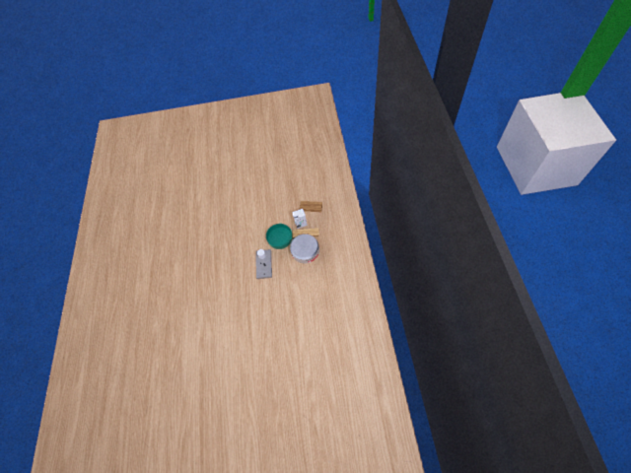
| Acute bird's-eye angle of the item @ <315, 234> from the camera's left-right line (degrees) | 3 |
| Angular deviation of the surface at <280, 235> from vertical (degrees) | 90 |
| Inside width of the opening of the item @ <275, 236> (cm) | 8 |
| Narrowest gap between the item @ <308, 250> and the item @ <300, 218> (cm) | 4 |
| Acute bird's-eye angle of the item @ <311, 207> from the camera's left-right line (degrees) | 7 |
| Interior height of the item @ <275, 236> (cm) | 2 |
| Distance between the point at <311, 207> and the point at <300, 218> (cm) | 8 |
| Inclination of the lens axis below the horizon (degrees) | 60 |
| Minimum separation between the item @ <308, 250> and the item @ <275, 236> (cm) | 1 |
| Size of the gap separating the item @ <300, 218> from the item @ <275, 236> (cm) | 2 |
